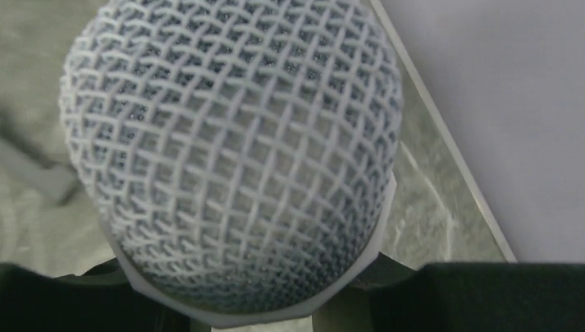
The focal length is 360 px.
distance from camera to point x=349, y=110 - 63 mm.
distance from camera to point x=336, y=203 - 64 mm.
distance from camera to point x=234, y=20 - 62 mm.
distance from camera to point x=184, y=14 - 62 mm.
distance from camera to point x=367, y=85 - 65 mm.
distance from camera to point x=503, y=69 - 305 mm.
